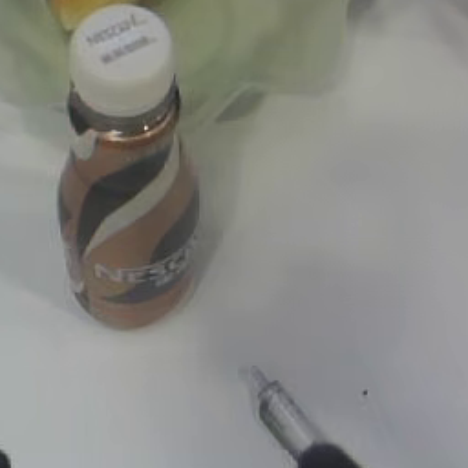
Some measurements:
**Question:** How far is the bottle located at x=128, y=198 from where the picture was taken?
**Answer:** 12.4 inches

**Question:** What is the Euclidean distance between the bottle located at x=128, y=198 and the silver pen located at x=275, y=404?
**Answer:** 4.9 inches

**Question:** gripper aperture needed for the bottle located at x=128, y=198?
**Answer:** 1.8 inches

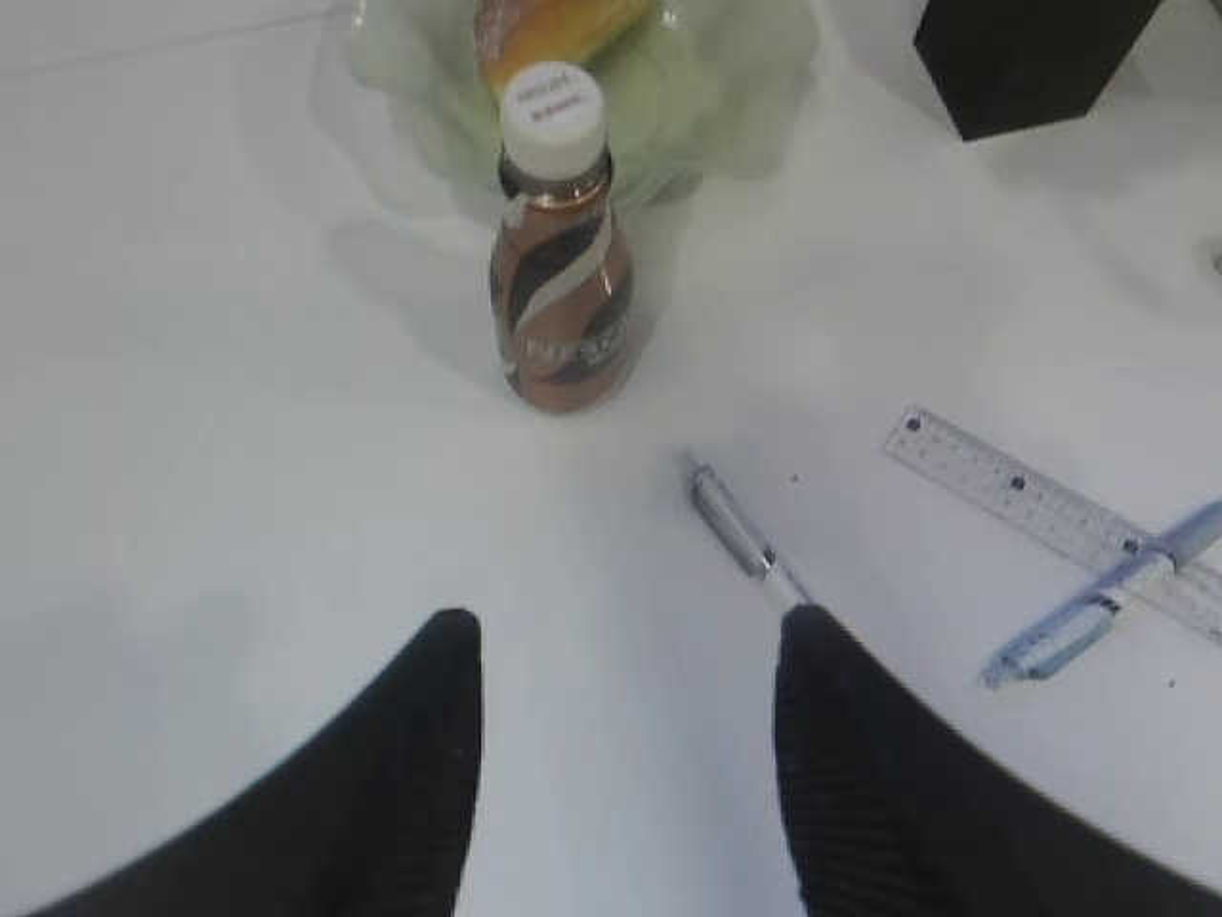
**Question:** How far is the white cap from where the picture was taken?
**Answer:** 11.0 inches

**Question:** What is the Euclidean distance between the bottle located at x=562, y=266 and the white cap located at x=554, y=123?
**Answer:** 2.3 inches

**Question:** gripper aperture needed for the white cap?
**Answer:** 1.2 inches

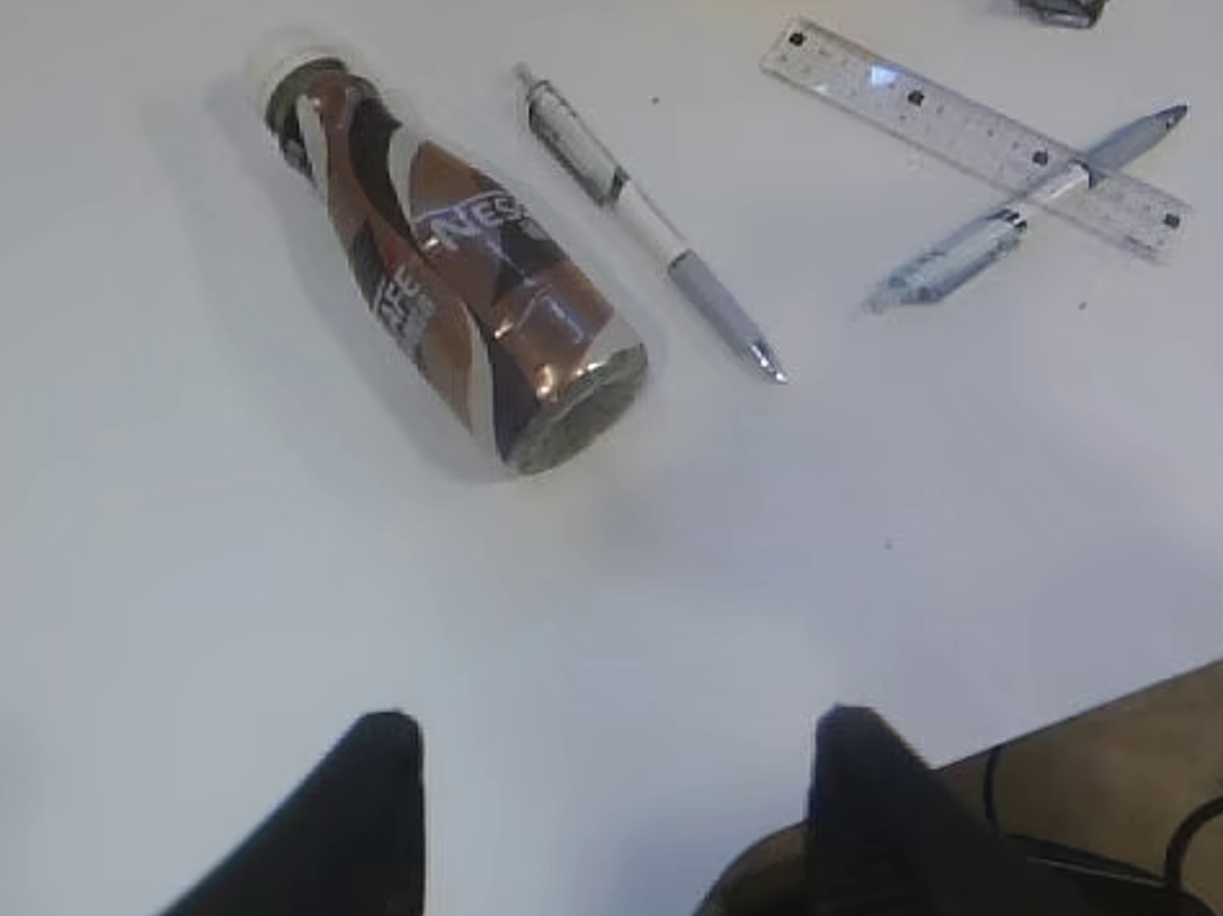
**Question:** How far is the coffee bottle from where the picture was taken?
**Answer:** 14.3 inches

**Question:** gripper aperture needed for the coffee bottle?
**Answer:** 2.1 inches

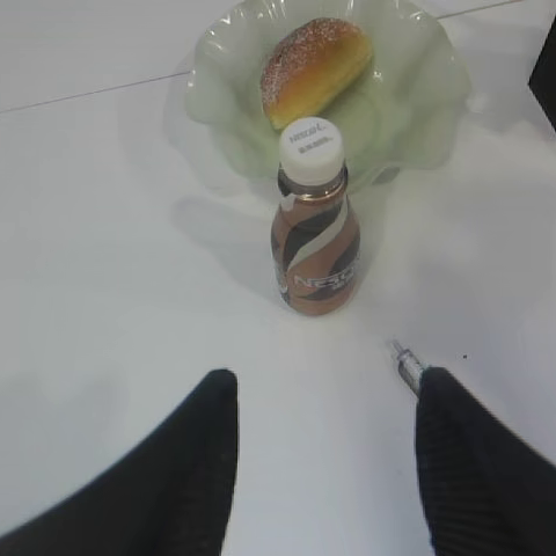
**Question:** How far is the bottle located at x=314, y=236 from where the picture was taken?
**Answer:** 12.5 inches

